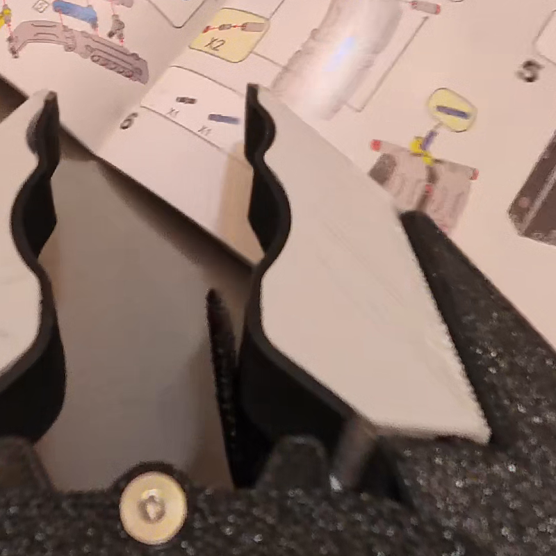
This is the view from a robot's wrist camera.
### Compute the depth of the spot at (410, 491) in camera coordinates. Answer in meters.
0.067 m

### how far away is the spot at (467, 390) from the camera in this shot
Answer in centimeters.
7.6 cm

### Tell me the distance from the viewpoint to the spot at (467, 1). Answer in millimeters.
185 mm

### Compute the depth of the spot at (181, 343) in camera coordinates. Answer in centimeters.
17.1 cm

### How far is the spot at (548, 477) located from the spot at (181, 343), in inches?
4.5 in

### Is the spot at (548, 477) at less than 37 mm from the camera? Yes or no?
No

